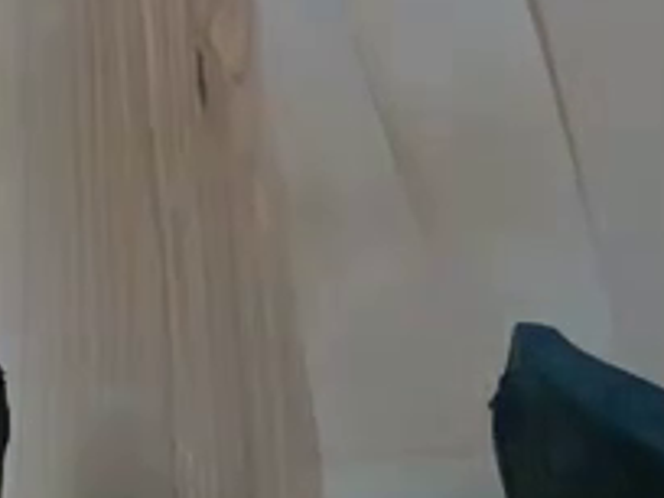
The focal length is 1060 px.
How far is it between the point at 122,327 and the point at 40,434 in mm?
19

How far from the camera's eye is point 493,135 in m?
0.17

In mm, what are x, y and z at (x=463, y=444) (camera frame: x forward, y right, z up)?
(145, 16, -26)

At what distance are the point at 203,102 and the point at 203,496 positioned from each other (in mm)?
61

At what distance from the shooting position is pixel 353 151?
16.3cm

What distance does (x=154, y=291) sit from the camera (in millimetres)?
150

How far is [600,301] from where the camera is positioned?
6.12 inches

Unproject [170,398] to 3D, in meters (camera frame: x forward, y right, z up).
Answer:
(0.144, -0.022, -0.021)

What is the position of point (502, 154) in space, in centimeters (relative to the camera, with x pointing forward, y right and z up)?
(16.4, 2.5, 1.4)

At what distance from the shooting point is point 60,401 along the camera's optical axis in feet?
0.47

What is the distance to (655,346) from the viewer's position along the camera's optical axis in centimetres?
15.3

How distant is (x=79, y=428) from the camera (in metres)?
0.14

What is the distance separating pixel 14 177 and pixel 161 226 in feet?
0.08

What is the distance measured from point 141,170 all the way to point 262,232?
0.069 feet

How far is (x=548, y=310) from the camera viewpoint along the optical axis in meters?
0.15

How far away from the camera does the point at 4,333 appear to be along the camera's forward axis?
146mm

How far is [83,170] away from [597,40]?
0.08 meters

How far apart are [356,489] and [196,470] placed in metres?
0.02
